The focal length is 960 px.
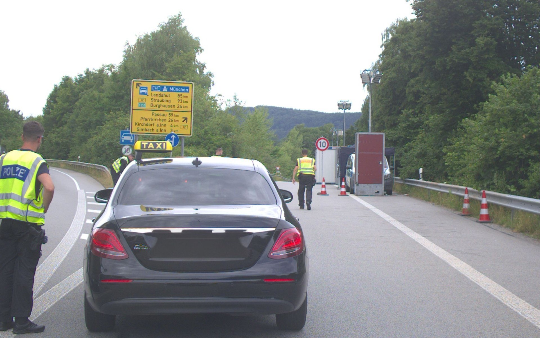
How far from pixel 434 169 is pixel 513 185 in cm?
2223

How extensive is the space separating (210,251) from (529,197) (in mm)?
14648

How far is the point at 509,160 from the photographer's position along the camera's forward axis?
2515cm

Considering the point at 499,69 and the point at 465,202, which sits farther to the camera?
the point at 499,69

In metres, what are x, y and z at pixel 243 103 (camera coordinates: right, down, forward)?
(-1.82, -4.54, 71.26)

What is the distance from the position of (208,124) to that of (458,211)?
36.4 meters

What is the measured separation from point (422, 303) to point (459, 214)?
17211mm

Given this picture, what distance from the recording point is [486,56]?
40412 mm

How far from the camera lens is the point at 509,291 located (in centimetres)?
1099

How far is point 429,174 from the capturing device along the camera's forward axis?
41.0 metres

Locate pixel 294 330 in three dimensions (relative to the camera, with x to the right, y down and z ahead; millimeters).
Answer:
(216, 1343, 7895)

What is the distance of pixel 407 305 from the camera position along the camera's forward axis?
9853 millimetres

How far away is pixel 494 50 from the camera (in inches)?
1565

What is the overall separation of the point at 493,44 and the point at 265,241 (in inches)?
1353

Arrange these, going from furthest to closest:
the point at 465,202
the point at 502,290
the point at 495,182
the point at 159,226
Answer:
the point at 465,202 > the point at 495,182 > the point at 502,290 > the point at 159,226

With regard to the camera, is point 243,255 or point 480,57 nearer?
point 243,255

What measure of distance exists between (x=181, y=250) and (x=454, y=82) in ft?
121

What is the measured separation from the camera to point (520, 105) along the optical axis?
23.9 meters

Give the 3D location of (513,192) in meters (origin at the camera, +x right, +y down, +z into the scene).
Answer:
(5.98, 0.64, 23.49)

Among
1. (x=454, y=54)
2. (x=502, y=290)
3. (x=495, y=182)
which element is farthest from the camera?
(x=454, y=54)

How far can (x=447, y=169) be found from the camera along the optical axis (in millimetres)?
43666

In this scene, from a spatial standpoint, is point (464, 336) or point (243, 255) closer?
point (243, 255)

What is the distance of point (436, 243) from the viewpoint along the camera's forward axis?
675 inches
